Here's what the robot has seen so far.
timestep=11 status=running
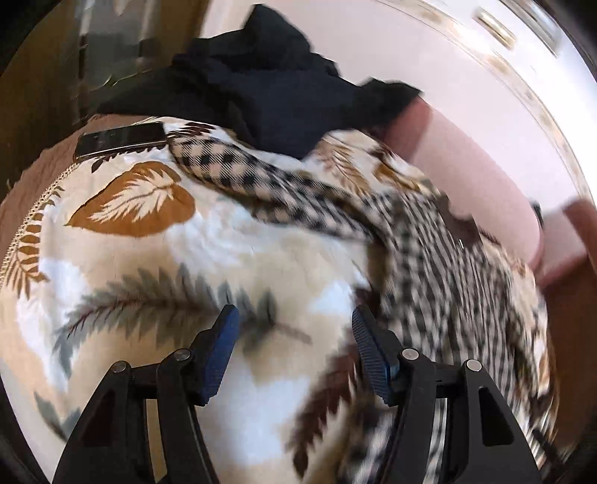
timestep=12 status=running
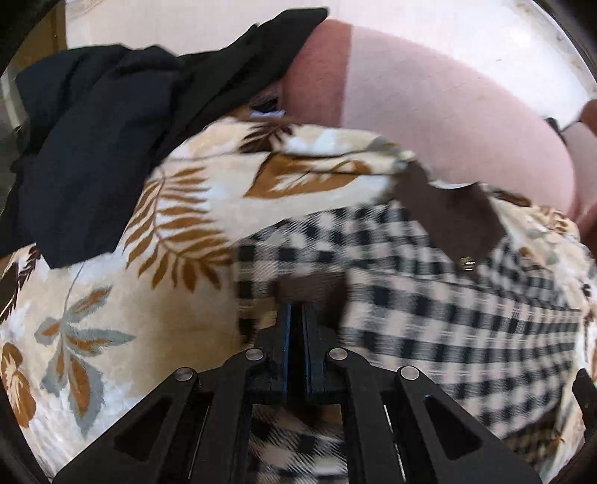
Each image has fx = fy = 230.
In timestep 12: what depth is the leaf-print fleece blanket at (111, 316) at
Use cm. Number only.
14.0
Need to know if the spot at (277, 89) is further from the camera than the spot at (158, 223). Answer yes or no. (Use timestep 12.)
yes
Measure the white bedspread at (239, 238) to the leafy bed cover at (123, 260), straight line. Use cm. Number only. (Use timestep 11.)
11.8
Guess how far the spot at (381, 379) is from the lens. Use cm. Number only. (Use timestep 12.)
6.3
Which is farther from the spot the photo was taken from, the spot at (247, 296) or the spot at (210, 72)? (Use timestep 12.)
spot at (210, 72)
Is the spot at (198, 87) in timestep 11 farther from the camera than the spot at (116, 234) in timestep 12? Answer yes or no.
yes
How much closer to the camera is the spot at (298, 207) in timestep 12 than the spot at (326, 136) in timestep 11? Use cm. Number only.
21.0
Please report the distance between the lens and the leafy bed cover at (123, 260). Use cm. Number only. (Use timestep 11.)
16.5
